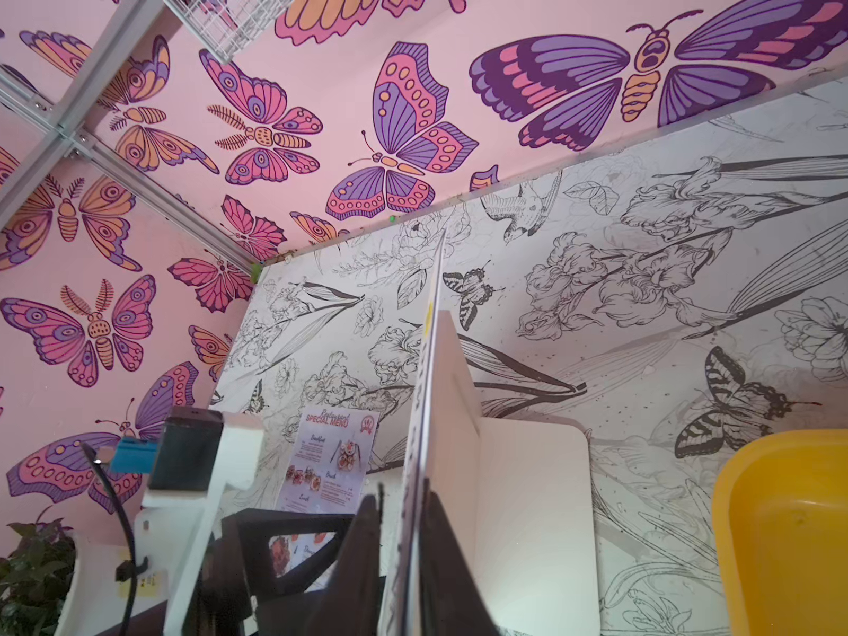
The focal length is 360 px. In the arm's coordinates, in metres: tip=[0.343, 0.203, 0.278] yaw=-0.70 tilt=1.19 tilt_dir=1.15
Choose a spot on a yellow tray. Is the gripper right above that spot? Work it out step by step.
Yellow tray: at (813, 495)
Going straight down, the gripper lands at: (594, 571)
Error right in the image ≈ 0.139 m
Error up in the image ≈ 0.034 m
Image right, in the arm's axes = (cos(yaw), sin(yaw)) = (cos(-0.70), sin(-0.70)) = (0.765, -0.644)
Image up, in the arm's axes = (-sin(yaw), cos(yaw)) = (0.644, 0.765)
Move = error right * image right + error up * image up = 0.139 * (0.765, -0.644) + 0.034 * (0.644, 0.765) = (0.128, -0.064) m
New position = tip + move = (0.343, 0.203) + (0.128, -0.064) = (0.471, 0.139) m
Length of the move = sqrt(0.128^2 + (-0.064)^2) = 0.143 m
Lined up (within 0.02 m)? 0.143 >= 0.02, so no
